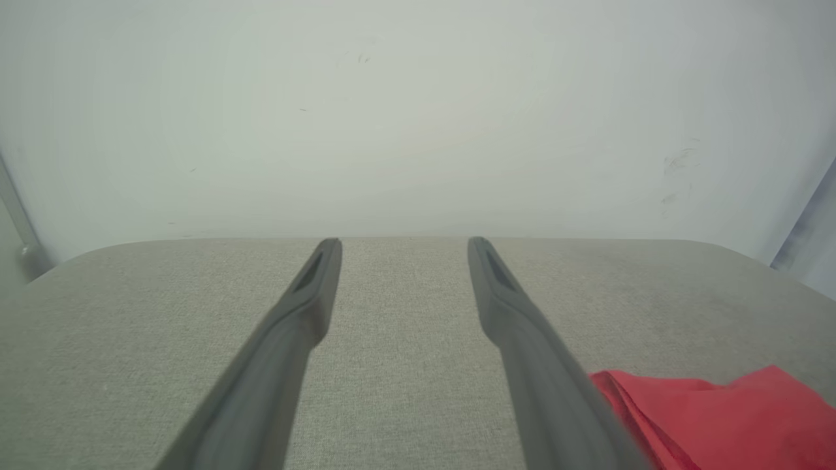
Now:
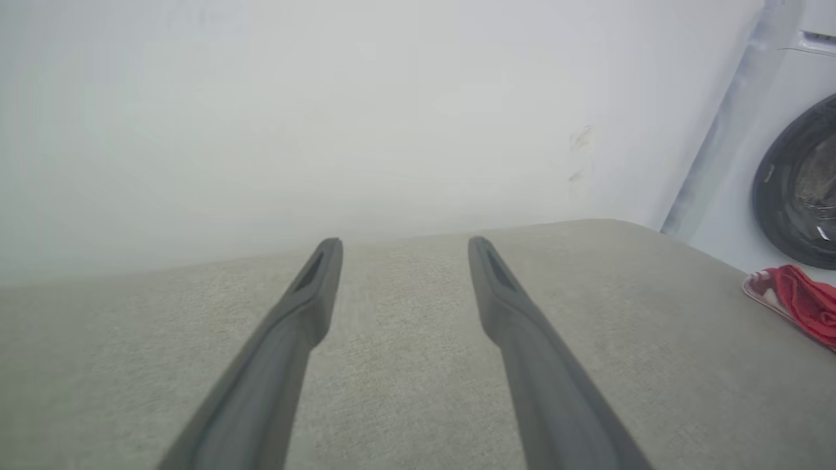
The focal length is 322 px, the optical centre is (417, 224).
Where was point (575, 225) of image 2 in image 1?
[658, 242]
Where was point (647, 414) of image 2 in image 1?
[688, 380]
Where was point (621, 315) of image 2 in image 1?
[685, 314]
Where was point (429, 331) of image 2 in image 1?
hidden
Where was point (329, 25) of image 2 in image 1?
[451, 64]
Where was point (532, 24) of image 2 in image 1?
[629, 56]
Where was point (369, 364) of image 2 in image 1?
[471, 308]
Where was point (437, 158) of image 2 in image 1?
[529, 172]
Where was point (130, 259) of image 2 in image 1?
[288, 232]
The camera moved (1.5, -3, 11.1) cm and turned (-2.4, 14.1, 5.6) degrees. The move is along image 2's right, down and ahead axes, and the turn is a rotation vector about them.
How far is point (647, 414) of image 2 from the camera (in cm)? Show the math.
In image 1: (688, 380)
Lens distortion: too large to triangulate
Depth by eye: about 22.0 cm
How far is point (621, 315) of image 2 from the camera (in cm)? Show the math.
In image 1: (685, 314)
Lens distortion: too large to triangulate
Depth by eye: about 31.8 cm
